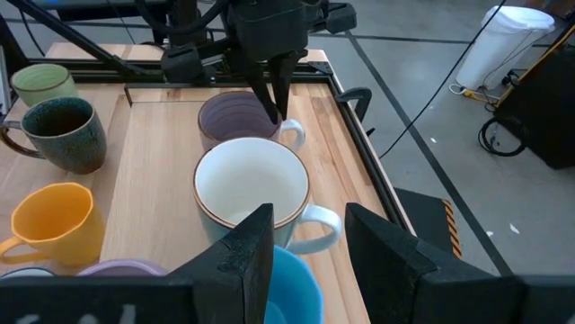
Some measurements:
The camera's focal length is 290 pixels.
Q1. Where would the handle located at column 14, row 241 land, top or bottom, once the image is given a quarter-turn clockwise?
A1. Top

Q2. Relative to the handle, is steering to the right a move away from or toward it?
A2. Away from

